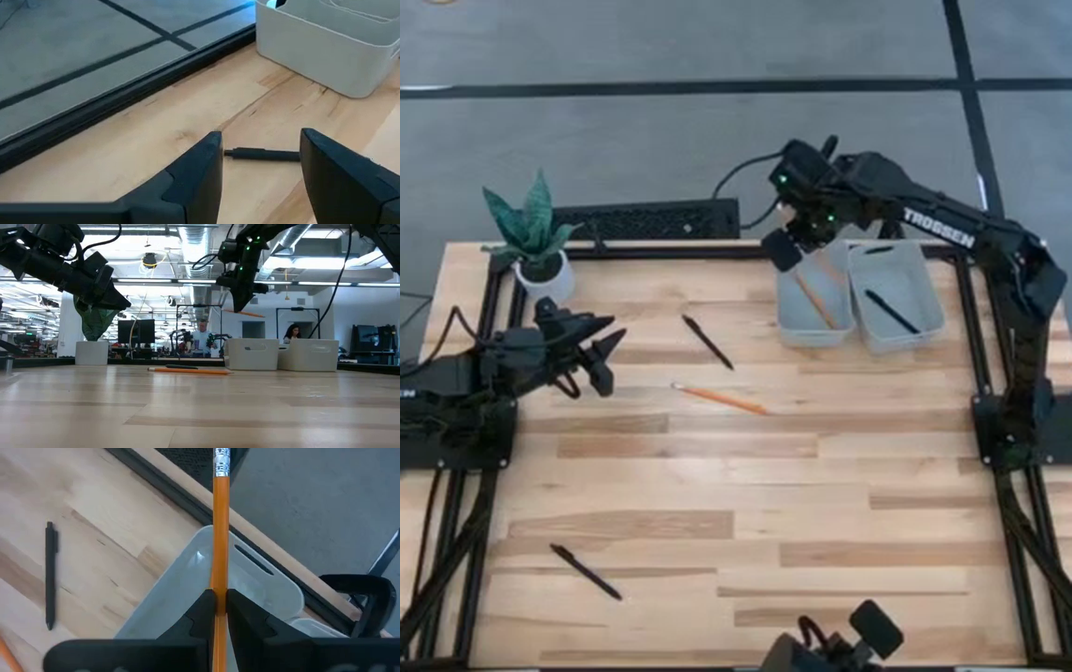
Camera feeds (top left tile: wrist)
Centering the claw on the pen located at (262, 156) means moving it 1 in to the right and 4 in down.
